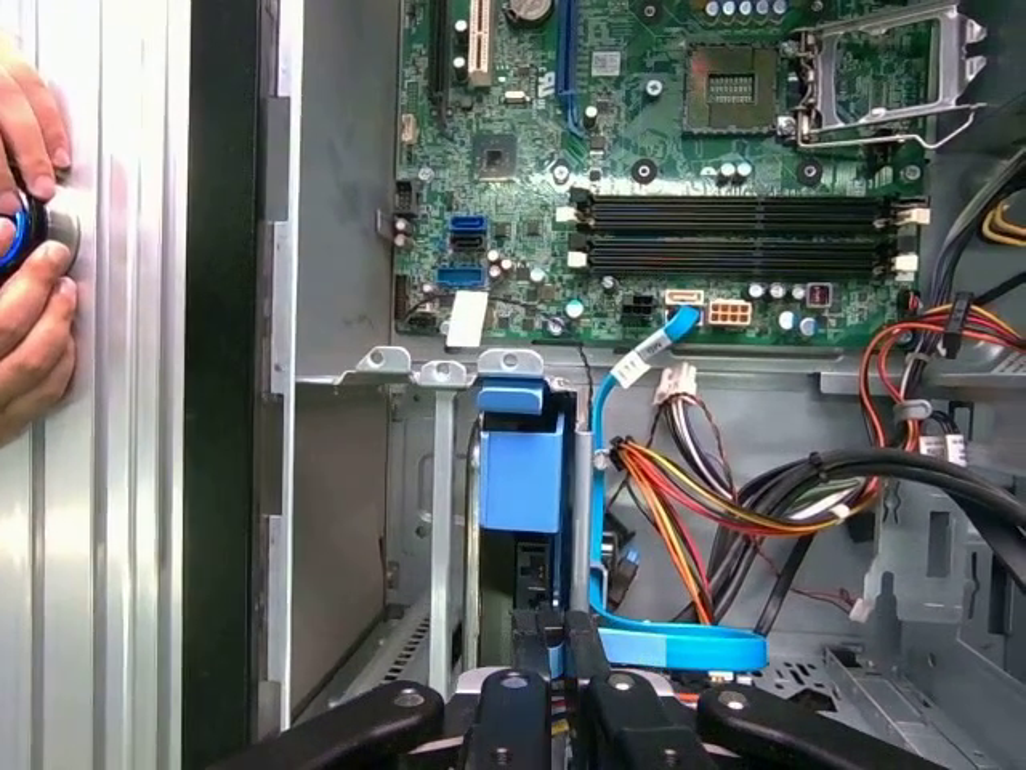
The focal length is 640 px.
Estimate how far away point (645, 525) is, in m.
0.317
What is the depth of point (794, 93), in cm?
28.7
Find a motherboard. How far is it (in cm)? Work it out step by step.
Pixel: (614, 164)
Edge pixels: (397, 170), (926, 174)
Size in pixels = sqrt((926 - 397)**2 + (174 - 170)**2) = 529 px
Physical size ~ 24.3 cm
Depth = focal length * physical size / size in pixels = 640 * 24.3 / 529 = 29.4 cm
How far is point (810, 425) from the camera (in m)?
0.302
